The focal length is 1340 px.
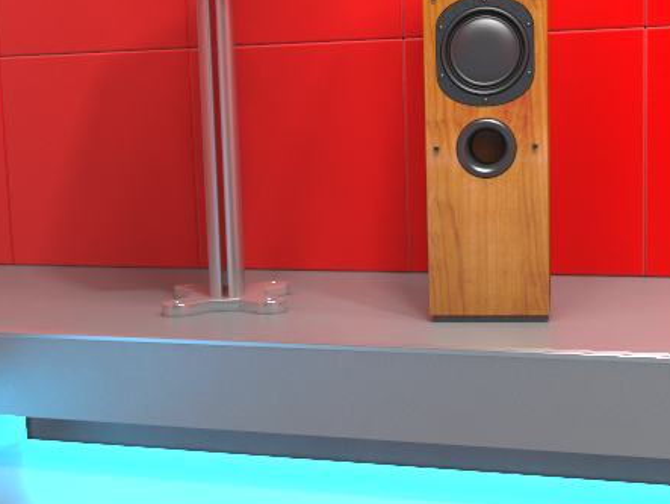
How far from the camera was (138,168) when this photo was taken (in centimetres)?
310

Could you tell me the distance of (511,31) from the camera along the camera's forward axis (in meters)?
2.23

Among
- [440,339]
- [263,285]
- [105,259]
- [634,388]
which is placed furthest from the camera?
[105,259]

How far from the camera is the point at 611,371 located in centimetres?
199

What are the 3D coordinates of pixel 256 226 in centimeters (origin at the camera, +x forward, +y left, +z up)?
(302, 18, 6)

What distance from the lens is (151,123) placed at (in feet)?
10.1

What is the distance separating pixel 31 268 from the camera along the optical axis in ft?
10.4

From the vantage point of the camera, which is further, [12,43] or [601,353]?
[12,43]

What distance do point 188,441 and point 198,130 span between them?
838 mm

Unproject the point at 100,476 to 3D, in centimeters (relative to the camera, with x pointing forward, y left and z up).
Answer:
(233, 41, -39)

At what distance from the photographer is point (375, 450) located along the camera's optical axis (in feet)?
7.72

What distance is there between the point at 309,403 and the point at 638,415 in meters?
0.52

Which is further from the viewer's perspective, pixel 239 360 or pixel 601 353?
pixel 239 360

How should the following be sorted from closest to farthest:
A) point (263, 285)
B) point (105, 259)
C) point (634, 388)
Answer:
point (634, 388) → point (263, 285) → point (105, 259)

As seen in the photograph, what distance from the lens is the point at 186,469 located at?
235 centimetres

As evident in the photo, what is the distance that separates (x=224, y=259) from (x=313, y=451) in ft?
1.43

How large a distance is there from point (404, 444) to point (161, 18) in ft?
4.01

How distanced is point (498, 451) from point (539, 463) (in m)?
0.07

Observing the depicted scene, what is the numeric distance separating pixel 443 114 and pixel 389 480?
622mm

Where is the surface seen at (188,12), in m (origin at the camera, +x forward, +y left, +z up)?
(3.01, 0.33, 0.53)

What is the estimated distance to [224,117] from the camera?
2.46 m

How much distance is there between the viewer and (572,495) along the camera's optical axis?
2143 mm

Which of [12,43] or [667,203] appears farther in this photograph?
[12,43]
